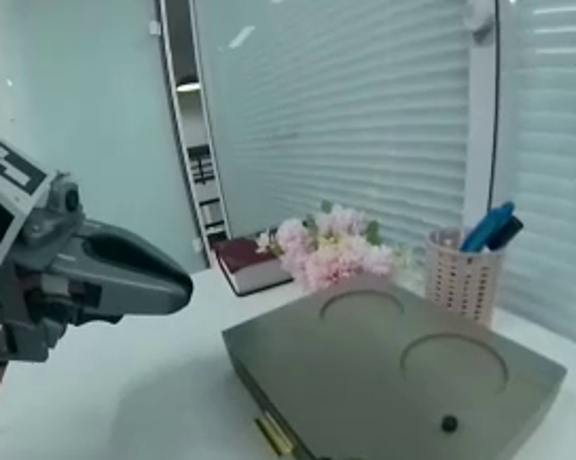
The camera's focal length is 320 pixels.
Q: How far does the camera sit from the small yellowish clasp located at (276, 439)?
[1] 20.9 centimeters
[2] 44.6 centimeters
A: 1
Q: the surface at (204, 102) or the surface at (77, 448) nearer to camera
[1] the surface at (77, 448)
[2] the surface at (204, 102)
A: 1
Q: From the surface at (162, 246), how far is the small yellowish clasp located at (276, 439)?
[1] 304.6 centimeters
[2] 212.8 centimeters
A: 2
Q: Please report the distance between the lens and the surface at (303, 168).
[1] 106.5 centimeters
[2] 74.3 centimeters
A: 2
